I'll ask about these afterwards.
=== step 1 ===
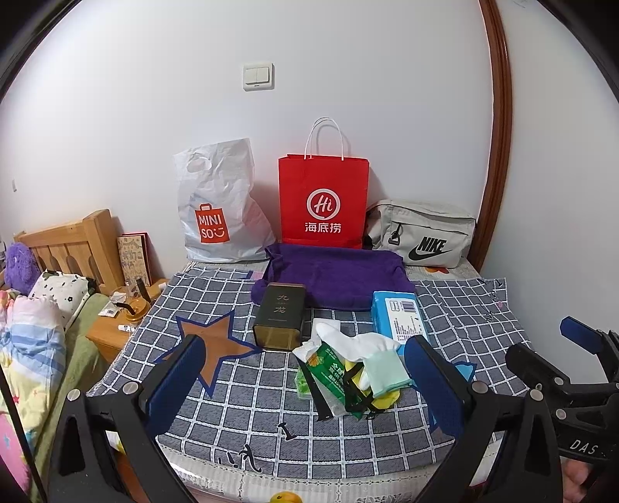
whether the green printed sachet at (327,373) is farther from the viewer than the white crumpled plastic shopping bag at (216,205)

nope

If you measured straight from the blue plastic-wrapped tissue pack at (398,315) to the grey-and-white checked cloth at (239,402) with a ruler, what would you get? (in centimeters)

30.5 cm

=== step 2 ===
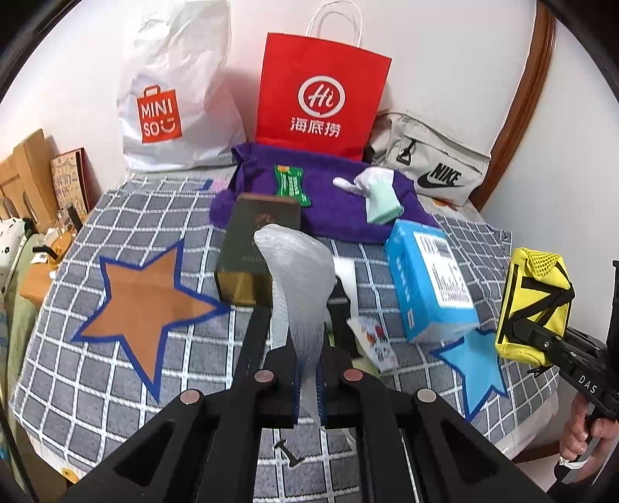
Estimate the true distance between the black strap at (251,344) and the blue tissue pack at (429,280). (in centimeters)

20.7 cm

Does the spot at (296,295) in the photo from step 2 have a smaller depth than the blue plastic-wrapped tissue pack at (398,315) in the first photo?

yep

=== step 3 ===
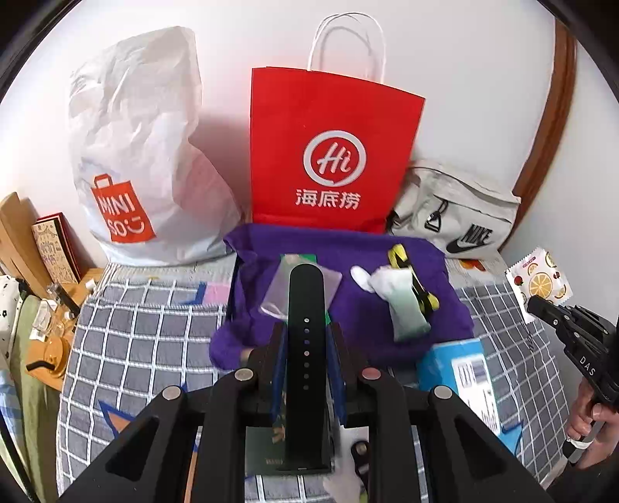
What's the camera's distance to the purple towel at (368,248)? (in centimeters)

39.4 cm

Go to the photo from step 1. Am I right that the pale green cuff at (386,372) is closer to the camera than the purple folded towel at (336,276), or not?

yep

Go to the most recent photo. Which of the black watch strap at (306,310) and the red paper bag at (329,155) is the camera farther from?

the red paper bag

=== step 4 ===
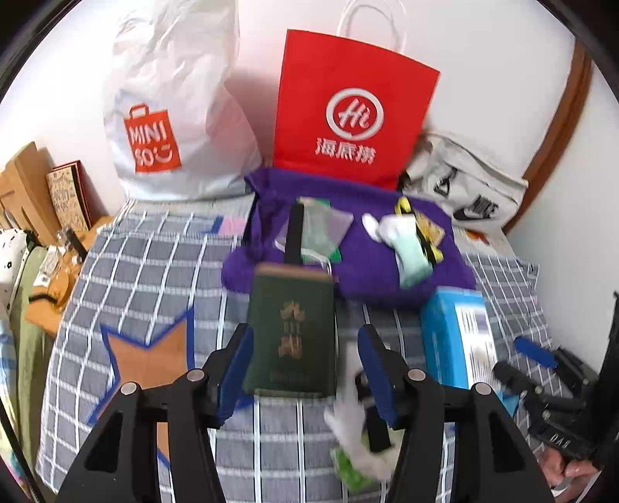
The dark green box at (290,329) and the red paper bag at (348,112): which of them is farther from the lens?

the red paper bag

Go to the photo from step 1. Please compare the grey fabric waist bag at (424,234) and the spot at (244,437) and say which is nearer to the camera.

the spot at (244,437)

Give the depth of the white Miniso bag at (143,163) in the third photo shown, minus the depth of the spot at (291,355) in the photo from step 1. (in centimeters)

-21.0 cm

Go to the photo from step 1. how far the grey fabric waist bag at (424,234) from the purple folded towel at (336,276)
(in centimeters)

28.4 cm

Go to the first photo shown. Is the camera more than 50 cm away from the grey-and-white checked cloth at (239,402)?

nope

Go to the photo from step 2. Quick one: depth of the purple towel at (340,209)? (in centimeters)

38.0 cm

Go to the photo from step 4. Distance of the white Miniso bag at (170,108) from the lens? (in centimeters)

19.5 cm

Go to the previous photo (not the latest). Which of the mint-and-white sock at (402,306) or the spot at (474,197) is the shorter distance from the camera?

the mint-and-white sock at (402,306)

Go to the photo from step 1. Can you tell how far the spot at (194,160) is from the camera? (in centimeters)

46.8 cm

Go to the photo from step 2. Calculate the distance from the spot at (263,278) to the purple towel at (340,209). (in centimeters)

22.1 cm

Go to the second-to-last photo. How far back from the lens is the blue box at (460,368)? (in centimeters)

21.8 cm

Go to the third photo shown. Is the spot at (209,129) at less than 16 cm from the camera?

nope

